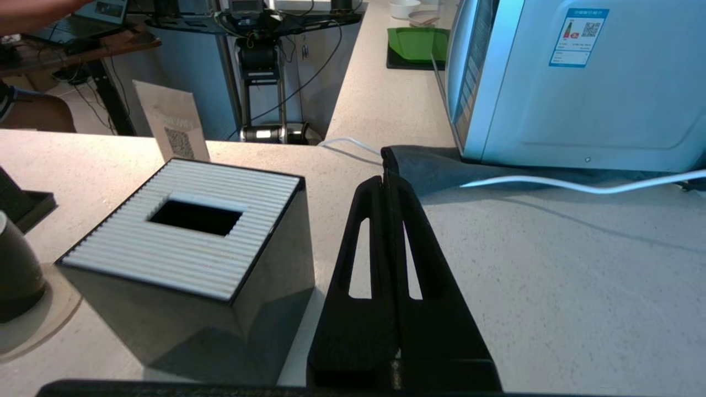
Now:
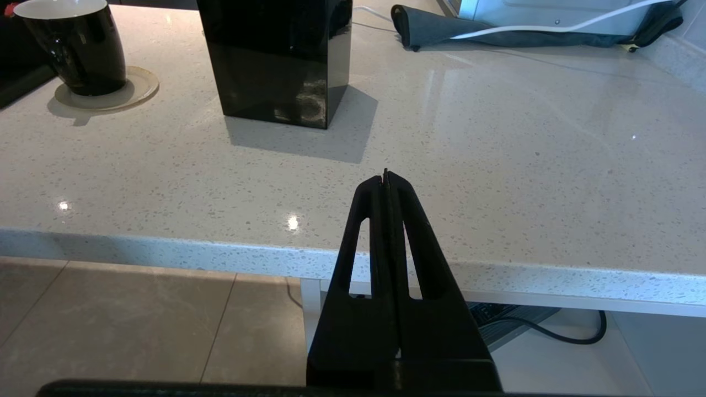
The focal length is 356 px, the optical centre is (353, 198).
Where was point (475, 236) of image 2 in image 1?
out of view
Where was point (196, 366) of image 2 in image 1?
out of view
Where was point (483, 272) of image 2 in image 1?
out of view
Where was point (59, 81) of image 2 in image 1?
out of view
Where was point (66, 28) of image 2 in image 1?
out of view
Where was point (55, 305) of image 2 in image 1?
out of view
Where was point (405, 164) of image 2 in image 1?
out of view
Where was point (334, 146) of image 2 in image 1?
out of view
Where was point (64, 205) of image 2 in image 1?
out of view
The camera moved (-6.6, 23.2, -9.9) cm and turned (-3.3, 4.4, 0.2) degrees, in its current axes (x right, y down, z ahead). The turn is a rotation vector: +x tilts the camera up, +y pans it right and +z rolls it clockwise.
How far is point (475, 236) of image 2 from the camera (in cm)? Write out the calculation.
In image 1: out of view, so can't triangulate
Estimated depth ≈ 30.3 cm
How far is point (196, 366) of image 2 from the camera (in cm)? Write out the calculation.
In image 1: out of view, so can't triangulate
Estimated depth ≈ 109.0 cm
